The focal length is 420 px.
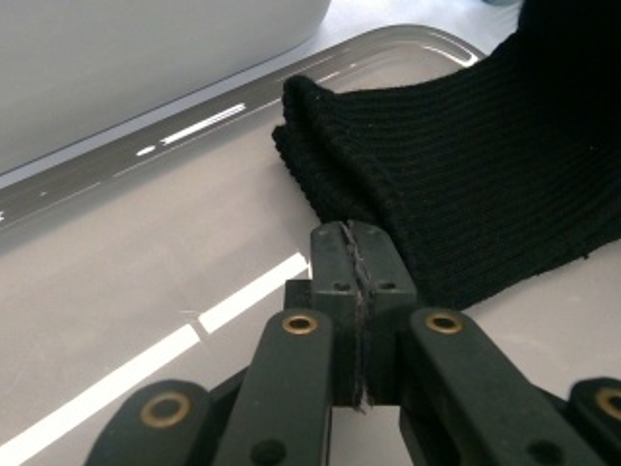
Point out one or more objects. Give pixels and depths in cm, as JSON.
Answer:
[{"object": "shiny metal tray", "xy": [130, 321], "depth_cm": 11.0}, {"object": "black ribbed sock", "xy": [511, 166], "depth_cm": 13.2}]

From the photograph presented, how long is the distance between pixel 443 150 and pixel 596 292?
68 mm

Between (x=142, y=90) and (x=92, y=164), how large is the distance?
2.8 centimetres

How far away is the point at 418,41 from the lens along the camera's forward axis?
7.06 inches

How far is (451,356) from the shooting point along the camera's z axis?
0.05 meters

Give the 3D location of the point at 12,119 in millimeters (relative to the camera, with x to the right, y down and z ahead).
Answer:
(-80, -30, 110)

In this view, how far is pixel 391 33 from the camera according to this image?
0.585ft

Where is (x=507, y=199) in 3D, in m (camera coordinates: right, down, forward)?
(0.058, -0.010, 0.125)

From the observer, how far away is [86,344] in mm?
106

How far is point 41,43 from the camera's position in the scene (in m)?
0.10

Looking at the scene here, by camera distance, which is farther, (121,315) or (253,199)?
(253,199)

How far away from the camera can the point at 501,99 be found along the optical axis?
0.14 metres

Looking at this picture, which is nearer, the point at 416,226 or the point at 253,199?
the point at 416,226

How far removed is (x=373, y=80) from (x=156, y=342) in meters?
0.12

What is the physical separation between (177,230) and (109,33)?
0.181ft

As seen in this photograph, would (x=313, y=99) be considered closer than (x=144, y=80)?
Yes

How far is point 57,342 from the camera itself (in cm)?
10.5

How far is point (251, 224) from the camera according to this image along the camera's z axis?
129mm
